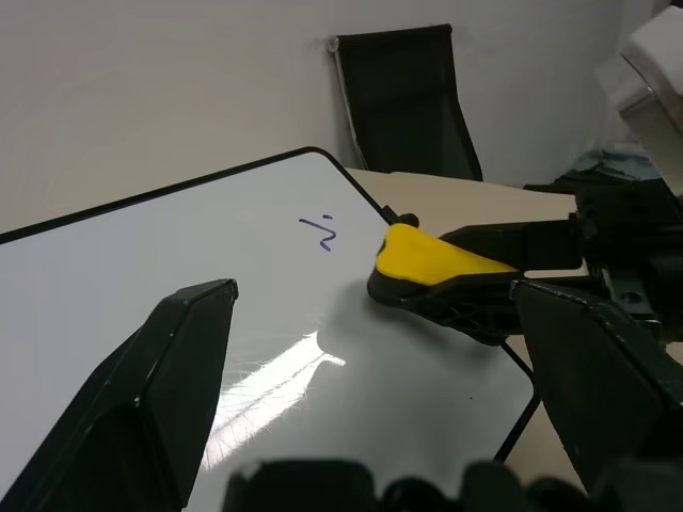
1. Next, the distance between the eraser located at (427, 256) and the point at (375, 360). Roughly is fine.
Close to 2 inches.
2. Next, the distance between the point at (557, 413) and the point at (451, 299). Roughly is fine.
Close to 3 inches.
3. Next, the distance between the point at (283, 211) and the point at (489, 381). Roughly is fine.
Close to 6 inches.
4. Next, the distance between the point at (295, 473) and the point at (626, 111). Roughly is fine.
Close to 5 inches.
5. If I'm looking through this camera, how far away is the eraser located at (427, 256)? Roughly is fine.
It's 7 inches away.
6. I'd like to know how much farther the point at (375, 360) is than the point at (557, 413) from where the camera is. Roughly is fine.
Just about 4 inches.
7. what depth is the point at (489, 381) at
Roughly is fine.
It's about 8 inches away.
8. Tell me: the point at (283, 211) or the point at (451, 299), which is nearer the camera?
Looks like the point at (451, 299).
